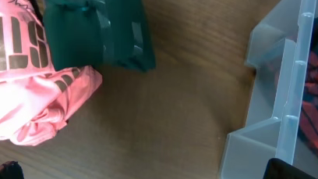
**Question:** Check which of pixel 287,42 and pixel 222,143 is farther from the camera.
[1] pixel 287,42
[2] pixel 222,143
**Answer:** [2]

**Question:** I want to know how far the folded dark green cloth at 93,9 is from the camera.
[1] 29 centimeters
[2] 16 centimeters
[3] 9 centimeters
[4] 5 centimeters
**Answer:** [1]

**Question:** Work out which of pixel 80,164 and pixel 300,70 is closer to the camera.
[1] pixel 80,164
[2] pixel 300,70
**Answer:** [2]

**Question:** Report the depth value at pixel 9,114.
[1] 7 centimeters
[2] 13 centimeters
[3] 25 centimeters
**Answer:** [3]

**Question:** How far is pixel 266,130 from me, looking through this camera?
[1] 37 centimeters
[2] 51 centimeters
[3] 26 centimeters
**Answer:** [3]

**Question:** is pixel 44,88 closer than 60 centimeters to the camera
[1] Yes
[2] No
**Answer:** [1]

